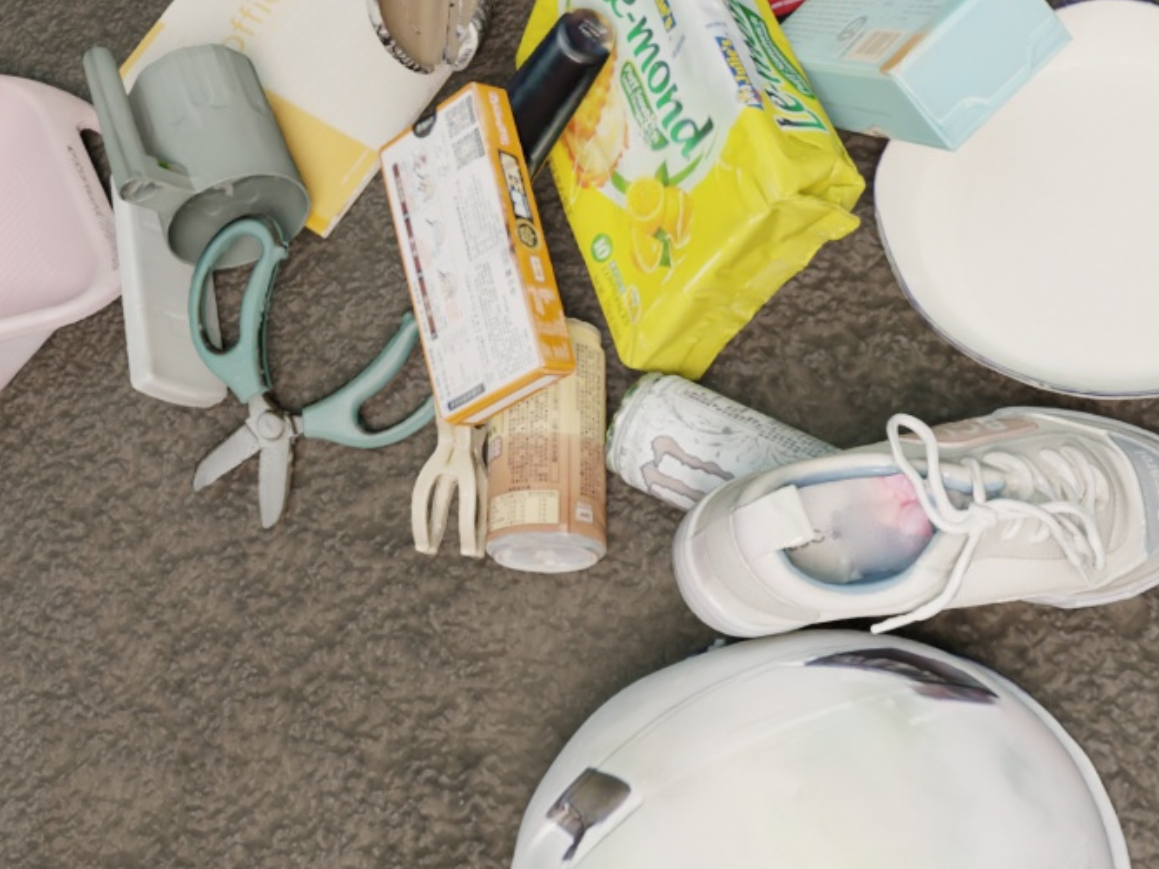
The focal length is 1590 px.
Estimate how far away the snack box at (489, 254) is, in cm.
77.9
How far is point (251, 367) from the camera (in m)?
0.845
